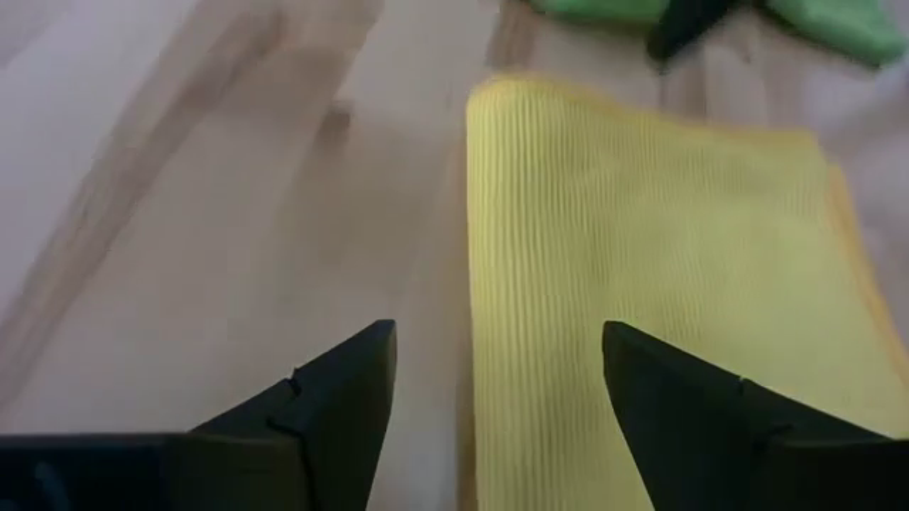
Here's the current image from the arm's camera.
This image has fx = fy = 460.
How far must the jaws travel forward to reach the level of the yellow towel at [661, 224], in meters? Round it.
The yellow towel at [661, 224] is 0.05 meters ahead.
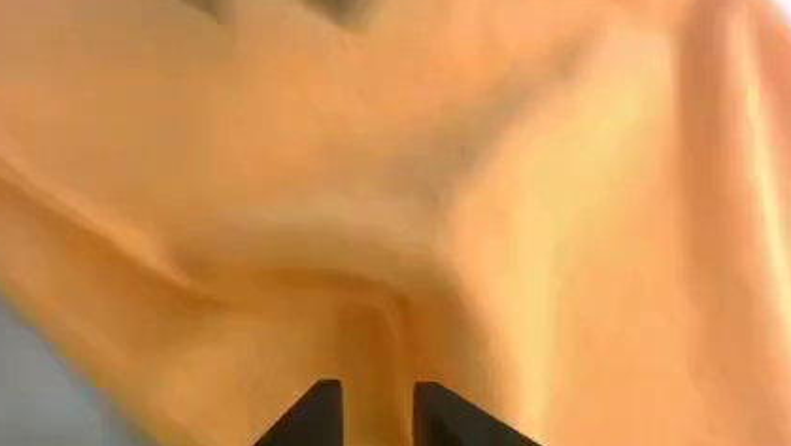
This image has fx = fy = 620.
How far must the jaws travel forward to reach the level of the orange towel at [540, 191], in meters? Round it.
The orange towel at [540, 191] is 0.06 meters ahead.
